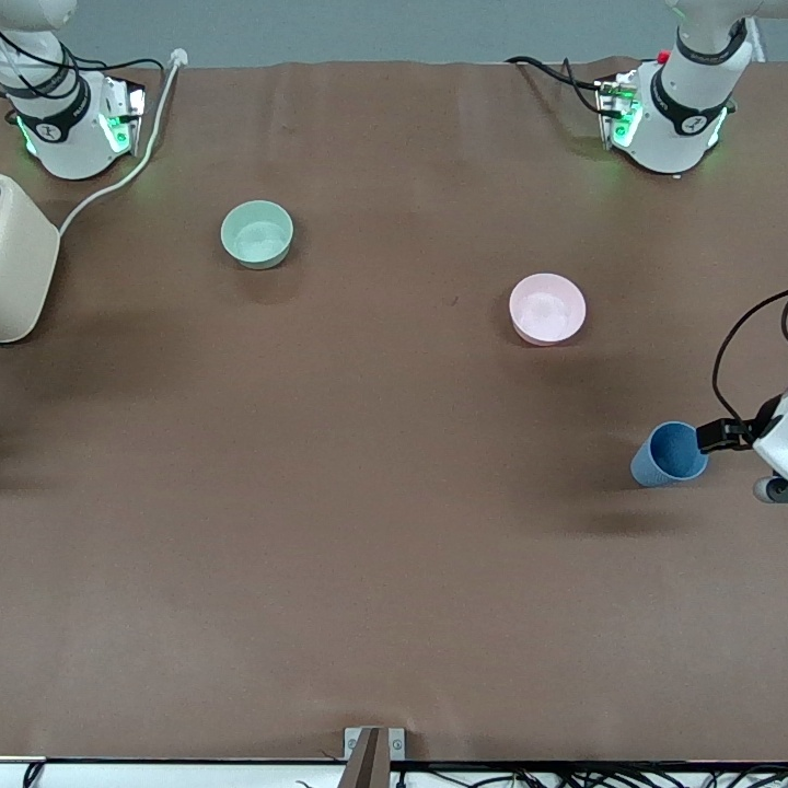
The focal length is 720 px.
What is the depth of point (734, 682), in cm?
98.4
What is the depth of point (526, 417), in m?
1.122
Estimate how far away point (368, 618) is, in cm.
102.5
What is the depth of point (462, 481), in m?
1.092
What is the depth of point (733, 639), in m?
1.003
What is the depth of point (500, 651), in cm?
100.3
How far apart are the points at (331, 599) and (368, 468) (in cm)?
19.9
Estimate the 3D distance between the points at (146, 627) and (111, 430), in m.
0.310
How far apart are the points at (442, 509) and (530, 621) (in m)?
0.198
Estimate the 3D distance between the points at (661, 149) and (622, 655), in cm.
83.5
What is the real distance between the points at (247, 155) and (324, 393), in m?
0.487
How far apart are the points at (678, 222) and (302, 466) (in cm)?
77.1
